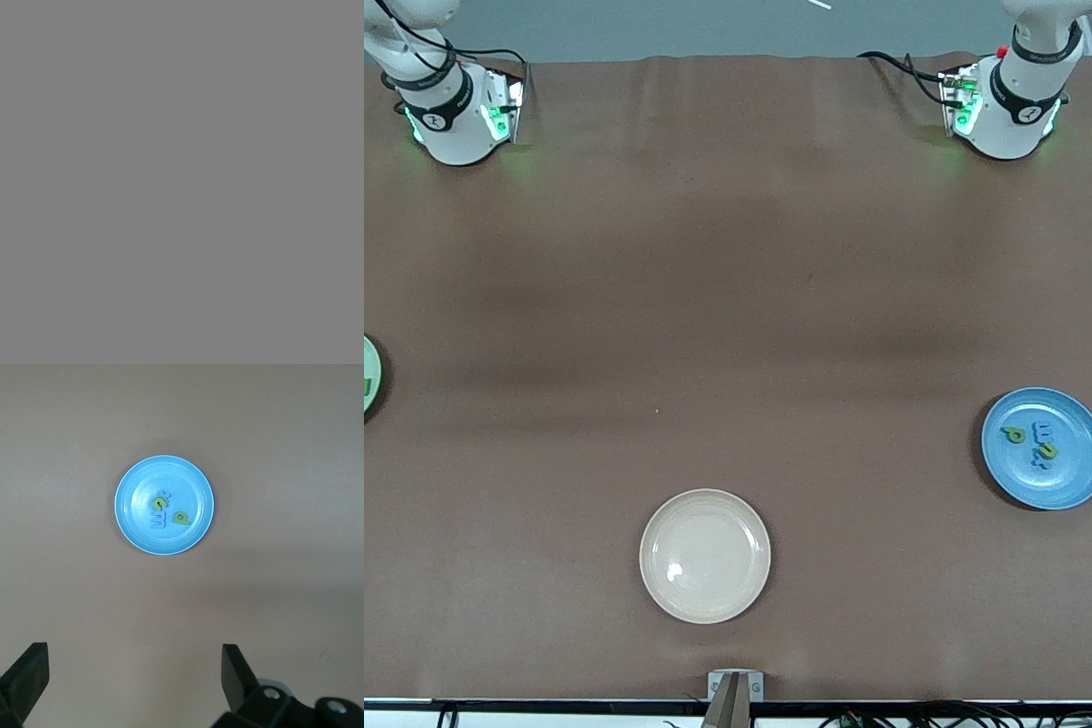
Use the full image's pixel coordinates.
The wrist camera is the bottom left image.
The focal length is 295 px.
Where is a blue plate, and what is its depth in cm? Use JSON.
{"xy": [135, 520], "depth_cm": 61.3}
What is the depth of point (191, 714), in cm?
66.6
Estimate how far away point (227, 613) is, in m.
0.636
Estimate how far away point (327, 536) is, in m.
0.612
